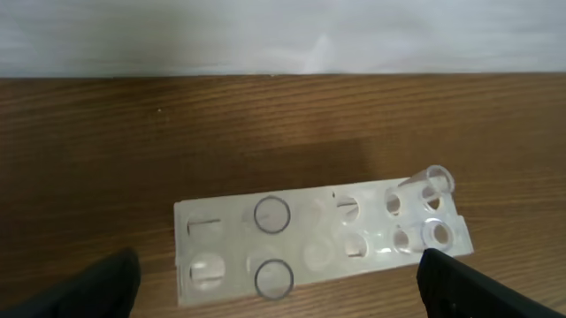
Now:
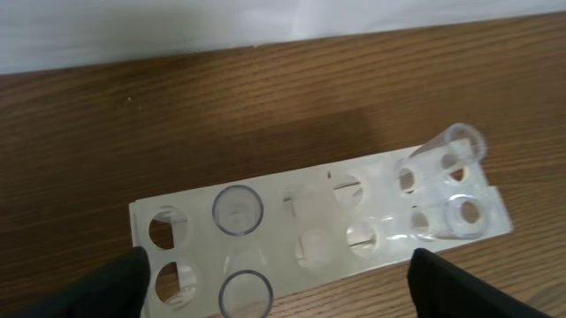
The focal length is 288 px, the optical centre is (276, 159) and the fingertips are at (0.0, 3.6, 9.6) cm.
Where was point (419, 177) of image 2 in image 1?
[404, 203]
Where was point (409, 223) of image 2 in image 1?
[394, 240]
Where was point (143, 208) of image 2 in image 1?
[186, 207]
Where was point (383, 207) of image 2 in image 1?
[374, 224]
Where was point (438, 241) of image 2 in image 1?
[414, 254]
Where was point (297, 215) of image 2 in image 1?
[306, 225]
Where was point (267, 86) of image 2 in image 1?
[279, 111]
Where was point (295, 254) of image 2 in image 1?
[303, 257]
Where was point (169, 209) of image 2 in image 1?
[202, 211]
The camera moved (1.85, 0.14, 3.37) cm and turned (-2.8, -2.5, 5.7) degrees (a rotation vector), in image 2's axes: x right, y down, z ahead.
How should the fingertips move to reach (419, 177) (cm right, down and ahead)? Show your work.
Match in image 1: (404, 203)
Lens distortion: small
Without the rotation = (404, 203) rotated by (2.8, 2.5, -5.7) degrees = (422, 176)
Parallax in x = 422 − 419 = 3 px, too small to triangulate
Depth ≈ 15.0 cm
Right of the camera = (x − centre x) × depth ÷ focal length = (419 − 276) × 15.0 ÷ 288 = 7.4 cm
Down from the camera = (y − centre y) × depth ÷ focal length = (177 − 159) × 15.0 ÷ 288 = 0.9 cm
Offset = (right, down, depth) − fingertips = (7.4, 0.9, 15.0) − (0.0, 3.6, 9.6) = (7.4, -2.7, 5.4) cm
Would closing now pinch that exact spot? no
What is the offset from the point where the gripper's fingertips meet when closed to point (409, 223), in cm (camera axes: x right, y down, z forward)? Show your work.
Match in image 1: (394, 240)
Lens distortion: small
Without the rotation = (394, 240) rotated by (2.8, 2.5, -5.7) degrees = (414, 214)
Parallax in y = 214 − 223 = -9 px, too small to triangulate
Depth ≈ 14.4 cm
Right of the camera = (x − centre x) × depth ÷ focal length = (409 − 276) × 14.4 ÷ 288 = 6.7 cm
Down from the camera = (y − centre y) × depth ÷ focal length = (223 − 159) × 14.4 ÷ 288 = 3.2 cm
Offset = (right, down, depth) − fingertips = (6.7, 3.2, 14.4) − (0.0, 3.6, 9.6) = (6.7, -0.4, 4.8) cm
Would closing now pinch that exact spot? no
